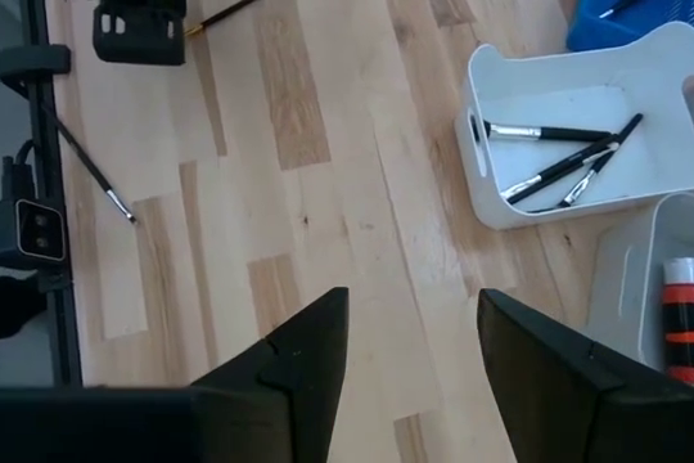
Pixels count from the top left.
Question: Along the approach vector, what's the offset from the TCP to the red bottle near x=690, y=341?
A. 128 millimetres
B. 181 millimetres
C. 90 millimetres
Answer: B

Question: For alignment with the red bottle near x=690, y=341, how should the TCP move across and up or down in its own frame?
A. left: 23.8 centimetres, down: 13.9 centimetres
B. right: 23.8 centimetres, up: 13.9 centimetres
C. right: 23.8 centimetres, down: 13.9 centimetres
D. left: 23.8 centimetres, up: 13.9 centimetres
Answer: C

